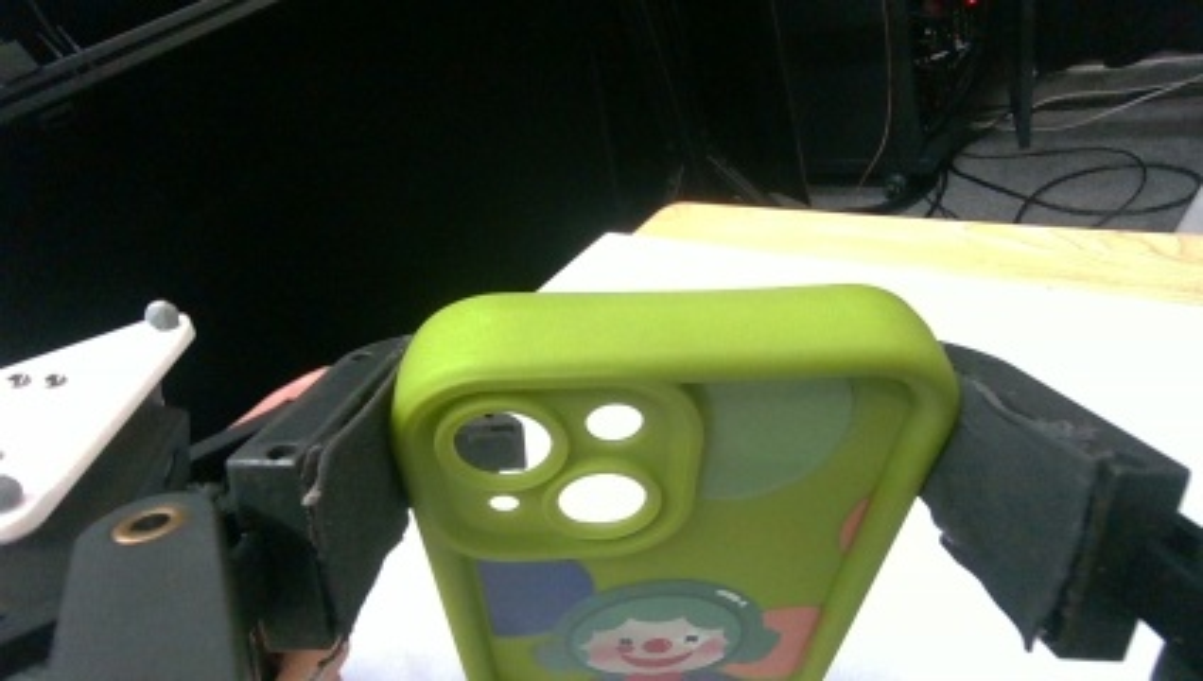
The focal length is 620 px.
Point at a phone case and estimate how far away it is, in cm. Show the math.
Pixel: (665, 446)
Edge pixels: (410, 490), (921, 480)
Size in the image = sqrt((921 - 410)^2 + (490 - 480)^2) = 511 px
Actual size: about 7.2 cm
Depth = focal length * actual size / size in the image = 620 * 7.2 / 511 = 8.7 cm
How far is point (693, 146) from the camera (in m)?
1.54
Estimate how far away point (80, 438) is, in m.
0.13
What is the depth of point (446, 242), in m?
1.19
